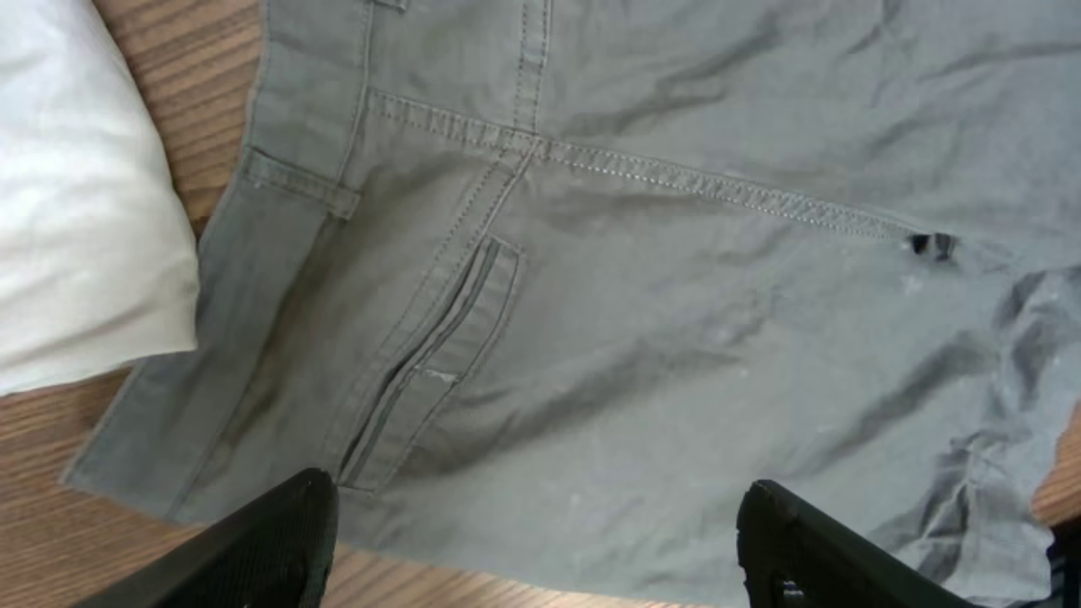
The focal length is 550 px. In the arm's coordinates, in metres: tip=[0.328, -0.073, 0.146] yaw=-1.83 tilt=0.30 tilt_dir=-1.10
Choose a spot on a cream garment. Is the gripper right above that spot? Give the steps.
Cream garment: pixel (98, 284)
Spot straight below the gripper: (461, 293)
Error right in the picture: about -0.117 m
Error up in the picture: about 0.019 m
Picture right, in the arm's axes = (cos(yaw), sin(yaw)) = (cos(-1.83), sin(-1.83)) = (-0.256, -0.967)
Picture up, in the arm's axes = (-sin(yaw), cos(yaw)) = (0.967, -0.256)
Move = error right * picture right + error up * picture up = -0.117 * (-0.256, -0.967) + 0.019 * (0.967, -0.256) = (0.048, 0.108) m
Target = tip + move = (0.328, -0.073) + (0.048, 0.108) = (0.376, 0.035) m
Length of the move = sqrt(0.048^2 + 0.108^2) = 0.118 m
Lined up (within 0.02 m)? 0.118 >= 0.02, so no
